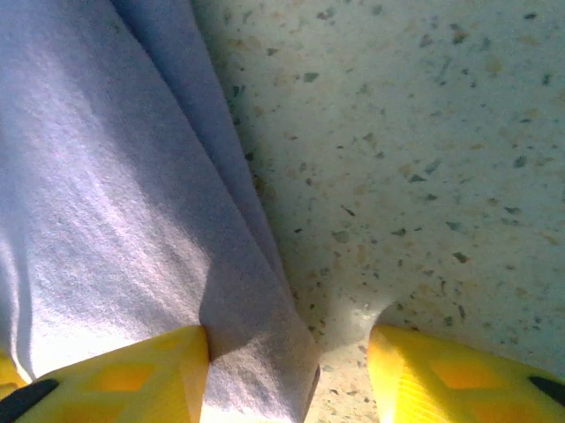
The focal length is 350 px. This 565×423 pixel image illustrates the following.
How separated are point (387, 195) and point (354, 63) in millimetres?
30

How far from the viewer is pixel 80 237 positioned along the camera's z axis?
4.86 inches

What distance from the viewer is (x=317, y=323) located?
9.9 cm

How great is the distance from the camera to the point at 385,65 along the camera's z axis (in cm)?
7.1

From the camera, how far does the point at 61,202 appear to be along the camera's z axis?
12.3 centimetres

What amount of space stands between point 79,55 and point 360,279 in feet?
0.323

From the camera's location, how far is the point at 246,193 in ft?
0.303

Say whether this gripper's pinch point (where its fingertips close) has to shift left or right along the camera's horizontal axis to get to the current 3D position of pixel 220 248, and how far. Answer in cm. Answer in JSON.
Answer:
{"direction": "left", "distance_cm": 1.9}

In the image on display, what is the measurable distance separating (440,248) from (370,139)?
0.029 meters

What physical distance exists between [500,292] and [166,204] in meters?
0.085

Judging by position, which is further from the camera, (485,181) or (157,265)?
(157,265)

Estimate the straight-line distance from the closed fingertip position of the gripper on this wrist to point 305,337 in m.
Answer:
0.007

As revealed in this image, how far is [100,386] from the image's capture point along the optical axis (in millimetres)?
68

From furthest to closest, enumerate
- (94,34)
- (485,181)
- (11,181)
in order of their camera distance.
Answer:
(11,181) → (94,34) → (485,181)

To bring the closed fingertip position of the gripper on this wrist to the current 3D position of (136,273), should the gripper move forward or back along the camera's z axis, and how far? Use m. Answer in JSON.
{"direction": "forward", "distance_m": 0.021}

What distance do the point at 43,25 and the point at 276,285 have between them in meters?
0.099

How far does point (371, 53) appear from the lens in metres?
0.071

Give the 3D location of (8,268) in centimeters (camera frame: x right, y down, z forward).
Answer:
(-12.4, 2.4, 15.4)

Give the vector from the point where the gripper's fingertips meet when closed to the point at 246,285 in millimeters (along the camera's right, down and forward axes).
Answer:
(-12, -15, 2)

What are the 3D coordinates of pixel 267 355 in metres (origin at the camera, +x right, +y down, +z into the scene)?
(-0.005, 0.040, 0.098)

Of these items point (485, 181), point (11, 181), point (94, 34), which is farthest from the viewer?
point (11, 181)

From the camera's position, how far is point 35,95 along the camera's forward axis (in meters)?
0.110

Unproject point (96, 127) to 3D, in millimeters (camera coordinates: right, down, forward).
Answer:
(-56, -26, 102)

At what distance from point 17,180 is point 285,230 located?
11.0cm

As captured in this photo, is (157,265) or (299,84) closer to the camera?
(299,84)

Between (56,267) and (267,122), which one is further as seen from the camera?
(56,267)

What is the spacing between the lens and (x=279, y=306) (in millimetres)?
94
